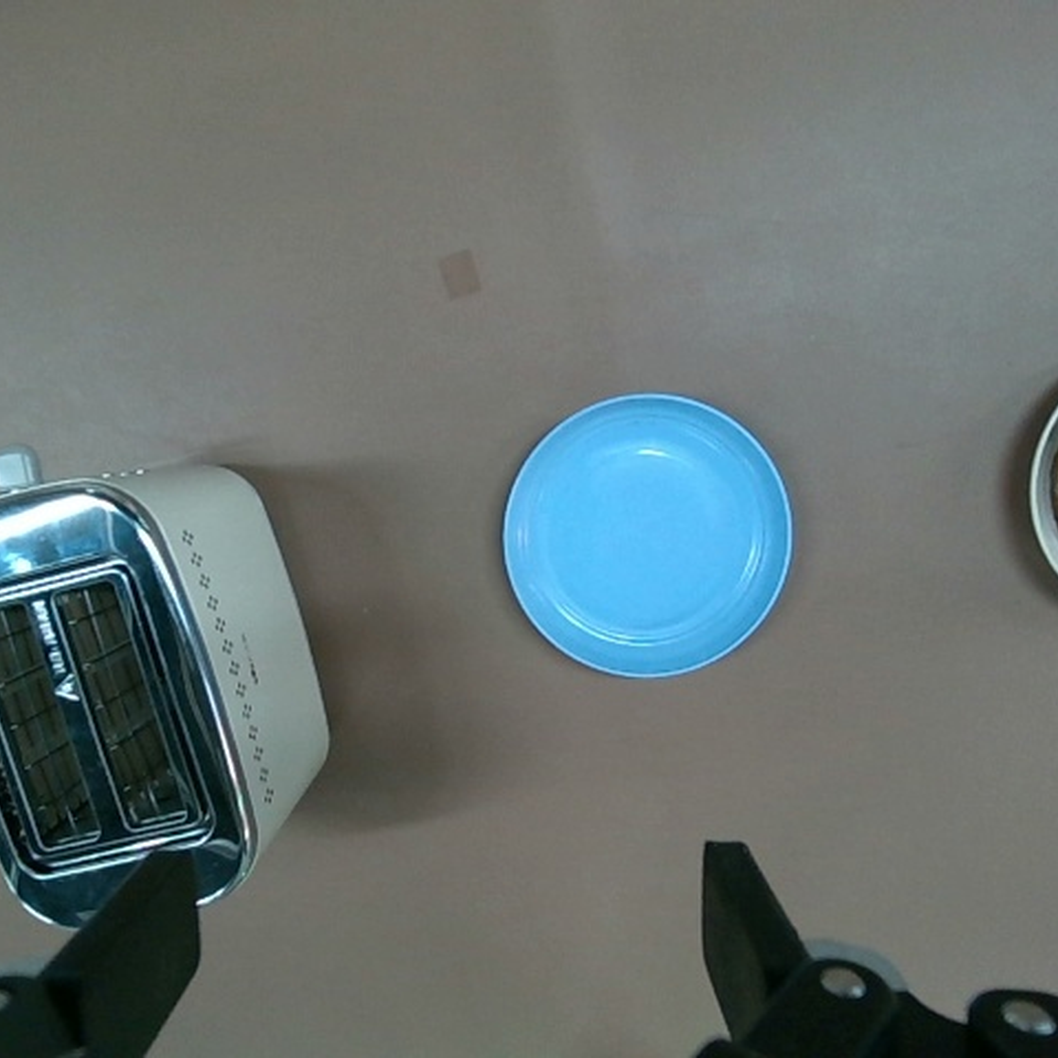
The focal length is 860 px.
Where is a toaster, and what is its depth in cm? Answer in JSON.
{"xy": [109, 622], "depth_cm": 46.9}
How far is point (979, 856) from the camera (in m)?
0.636
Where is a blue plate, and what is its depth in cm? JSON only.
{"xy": [646, 527], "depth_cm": 60.6}
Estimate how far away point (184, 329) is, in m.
0.610
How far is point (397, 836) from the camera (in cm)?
65.8
